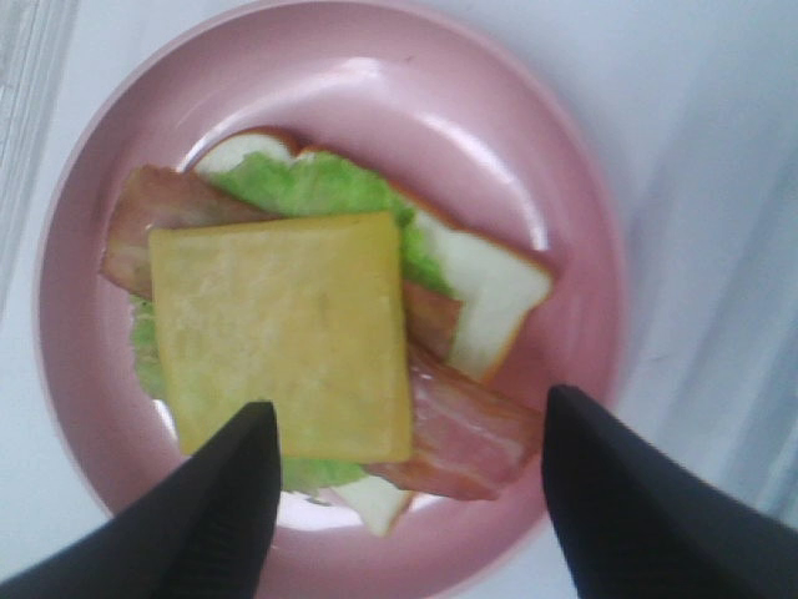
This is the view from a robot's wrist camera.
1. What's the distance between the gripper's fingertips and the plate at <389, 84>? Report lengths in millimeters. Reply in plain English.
The plate at <389, 84> sits 139 mm from the gripper's fingertips.
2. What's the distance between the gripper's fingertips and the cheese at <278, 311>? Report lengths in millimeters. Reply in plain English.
The cheese at <278, 311> sits 93 mm from the gripper's fingertips.
